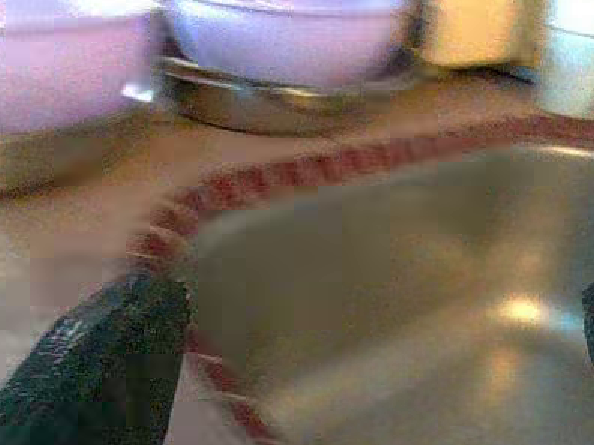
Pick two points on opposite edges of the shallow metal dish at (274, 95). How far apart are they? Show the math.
Real size ≈ 12.1 cm
Edge pixels: (171, 95), (392, 95)
Apparent size = 392 − 171 = 221 px
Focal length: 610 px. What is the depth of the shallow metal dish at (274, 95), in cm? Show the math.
Distance = focal length × real size ÷ apparent size = 610 × 12.1 ÷ 221 = 33.4 cm
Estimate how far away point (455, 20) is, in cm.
40.1
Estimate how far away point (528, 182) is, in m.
0.397
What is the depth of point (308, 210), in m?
0.310
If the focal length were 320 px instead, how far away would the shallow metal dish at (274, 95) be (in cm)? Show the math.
Distance = focal length × real size ÷ apparent size = 320 × 12.1 ÷ 221 = 17.5 cm
